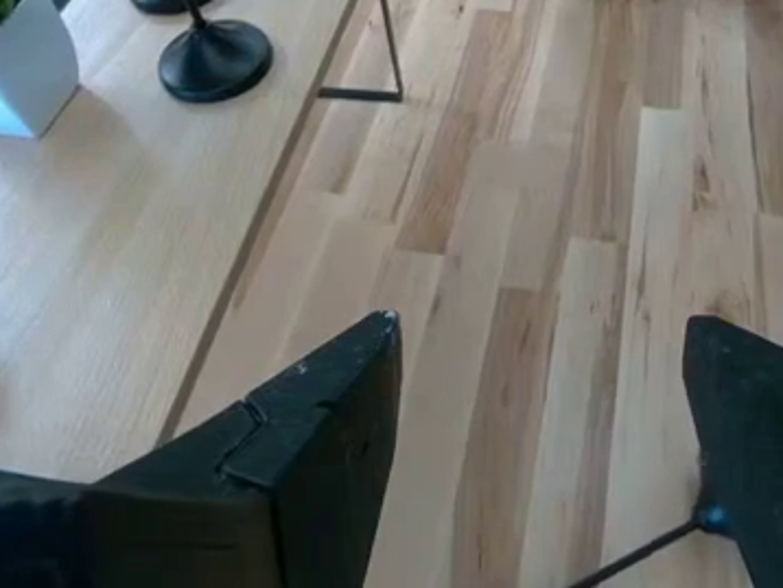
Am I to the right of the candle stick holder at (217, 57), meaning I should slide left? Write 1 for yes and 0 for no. 1
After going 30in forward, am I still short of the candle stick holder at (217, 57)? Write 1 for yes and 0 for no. 0
